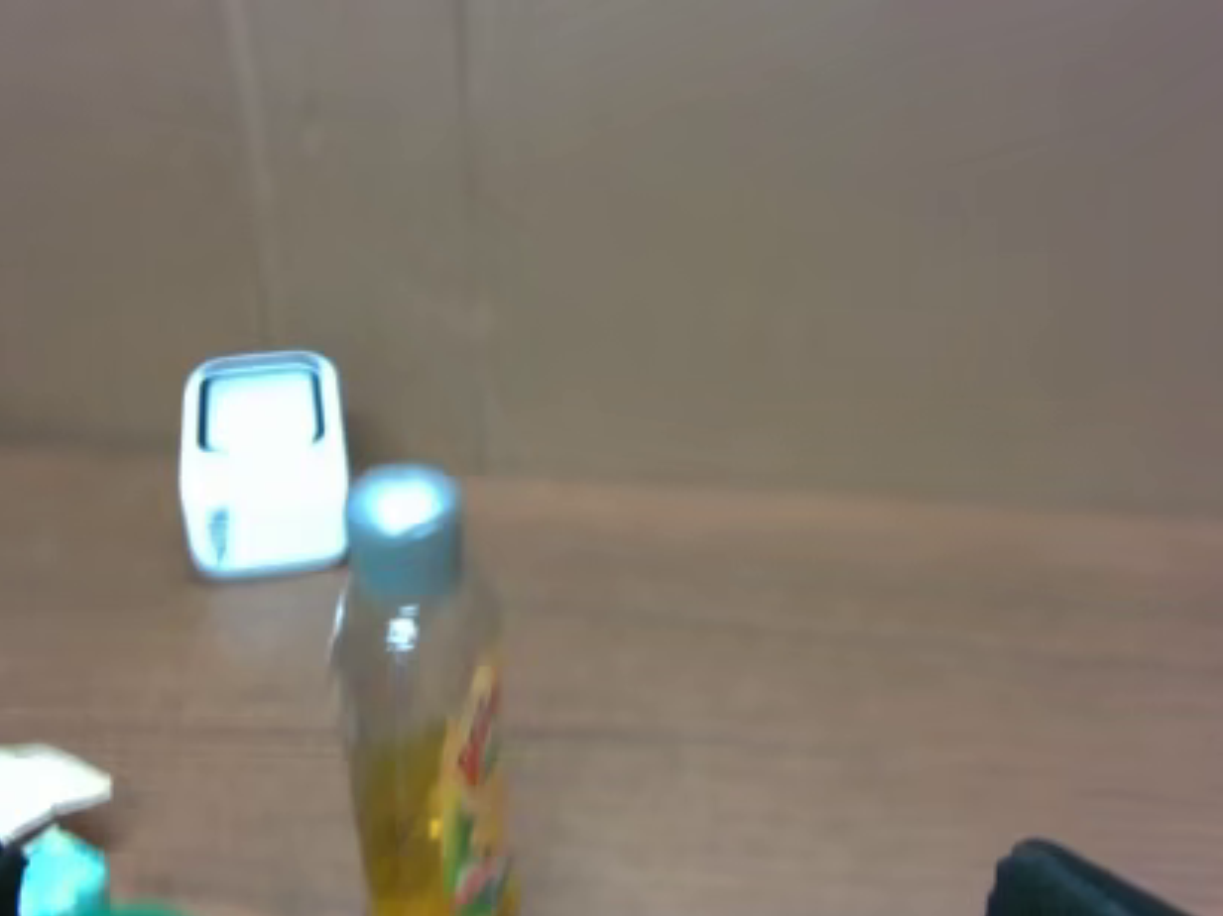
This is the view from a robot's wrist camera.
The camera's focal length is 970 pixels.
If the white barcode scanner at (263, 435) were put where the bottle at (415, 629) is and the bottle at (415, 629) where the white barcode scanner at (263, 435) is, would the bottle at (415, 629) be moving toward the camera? no
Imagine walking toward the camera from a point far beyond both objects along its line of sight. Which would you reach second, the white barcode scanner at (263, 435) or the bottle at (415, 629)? the bottle
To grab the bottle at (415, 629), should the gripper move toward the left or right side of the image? left
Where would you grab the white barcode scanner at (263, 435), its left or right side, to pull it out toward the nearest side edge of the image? left
